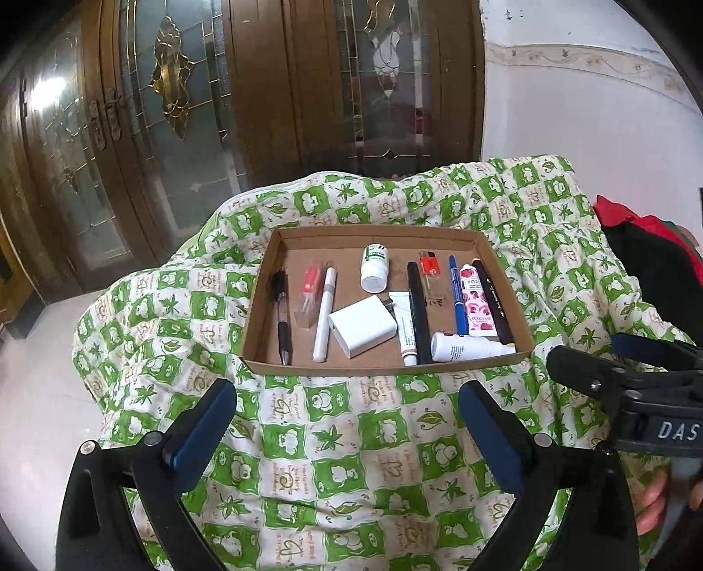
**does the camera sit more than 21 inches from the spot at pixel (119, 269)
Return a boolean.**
true

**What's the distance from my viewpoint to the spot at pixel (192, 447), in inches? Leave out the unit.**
2.6

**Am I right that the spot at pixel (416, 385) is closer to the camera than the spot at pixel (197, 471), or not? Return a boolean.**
false

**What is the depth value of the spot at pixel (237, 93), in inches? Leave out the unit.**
28.8

